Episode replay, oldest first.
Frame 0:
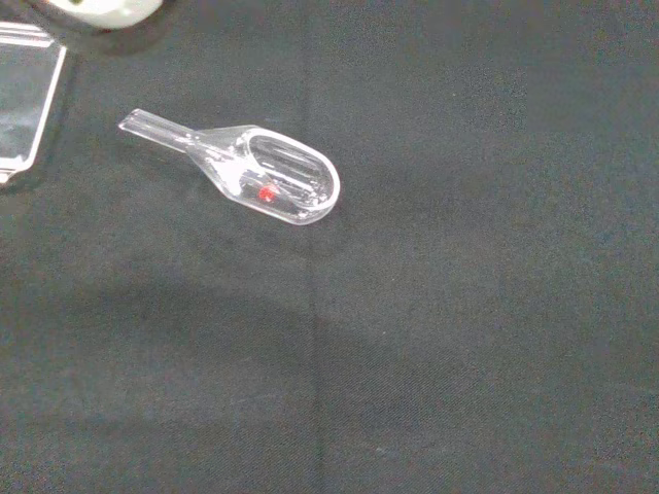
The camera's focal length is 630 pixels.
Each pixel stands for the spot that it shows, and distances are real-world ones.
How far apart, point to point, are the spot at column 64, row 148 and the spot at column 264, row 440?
16.3 centimetres
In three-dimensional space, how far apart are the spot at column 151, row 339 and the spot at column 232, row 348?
3.1 centimetres
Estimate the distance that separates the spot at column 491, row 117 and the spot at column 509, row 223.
7.3 centimetres
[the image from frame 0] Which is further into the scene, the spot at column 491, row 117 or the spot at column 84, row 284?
the spot at column 491, row 117
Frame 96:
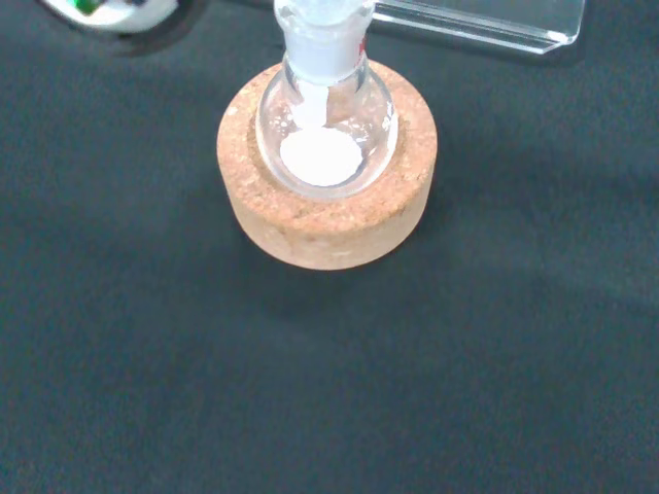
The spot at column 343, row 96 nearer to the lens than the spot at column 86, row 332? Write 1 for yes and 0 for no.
1
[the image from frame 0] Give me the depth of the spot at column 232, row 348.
24.8 centimetres
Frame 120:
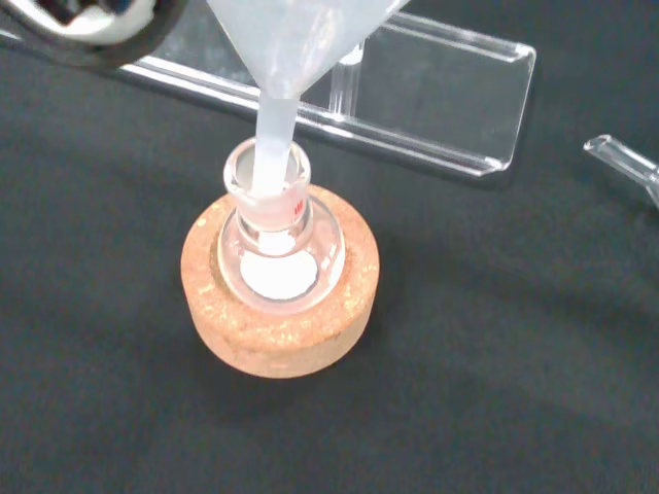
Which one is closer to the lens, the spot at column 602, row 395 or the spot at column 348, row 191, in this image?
the spot at column 602, row 395
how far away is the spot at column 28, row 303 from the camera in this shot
26.2 centimetres
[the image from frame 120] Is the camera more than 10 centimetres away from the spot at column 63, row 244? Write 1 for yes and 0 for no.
1
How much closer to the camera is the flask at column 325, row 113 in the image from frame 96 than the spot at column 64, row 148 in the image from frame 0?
9.4 centimetres
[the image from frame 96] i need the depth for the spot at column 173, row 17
29.1 centimetres
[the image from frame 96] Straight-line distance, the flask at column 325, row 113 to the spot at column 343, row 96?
0.8 centimetres
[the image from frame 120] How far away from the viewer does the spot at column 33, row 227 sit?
28.1 centimetres
